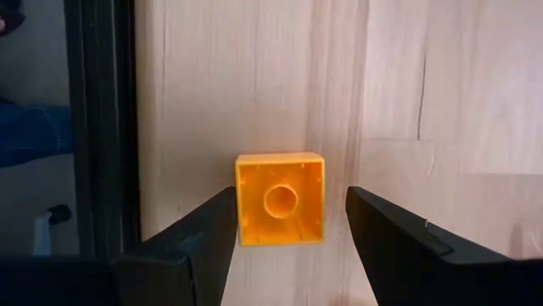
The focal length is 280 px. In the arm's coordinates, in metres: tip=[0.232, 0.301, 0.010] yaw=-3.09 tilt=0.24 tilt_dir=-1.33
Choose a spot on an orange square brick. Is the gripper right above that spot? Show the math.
Orange square brick: at (282, 198)
Going straight down, the gripper lands at: (296, 200)
Error right in the image ≈ -0.006 m
Error up in the image ≈ 0.002 m
Image right, in the arm's axes = (cos(yaw), sin(yaw)) = (cos(-3.09), sin(-3.09)) = (-0.999, -0.052)
Image up, in the arm's axes = (-sin(yaw), cos(yaw)) = (0.052, -0.999)
Move = error right · image right + error up · image up = -0.006 · (-0.999, -0.052) + 0.002 · (0.052, -0.999) = (0.006, -0.002) m
Target = tip + move = (0.232, 0.301) + (0.006, -0.002) = (0.238, 0.299) m
Distance to move = √(0.006² + (-0.002)²) = 0.006 m
Lined up (within 0.02 m)? 0.006 < 0.02, so yes
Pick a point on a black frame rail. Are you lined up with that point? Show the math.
Black frame rail: at (101, 127)
Going straight down, the gripper lands at: (296, 200)
Error right in the image ≈ -0.083 m
Error up in the image ≈ 0.027 m
Image right, in the arm's axes = (cos(yaw), sin(yaw)) = (cos(-3.09), sin(-3.09)) = (-0.999, -0.052)
Image up, in the arm's axes = (-sin(yaw), cos(yaw)) = (0.052, -0.999)
Move = error right · image right + error up · image up = -0.083 · (-0.999, -0.052) + 0.027 · (0.052, -0.999) = (0.084, -0.023) m
Target = tip + move = (0.232, 0.301) + (0.084, -0.023) = (0.316, 0.278) m
Distance to move = √(0.084² + (-0.023)²) = 0.087 m
Lined up (within 0.02 m)? 0.087 ≥ 0.02, so no
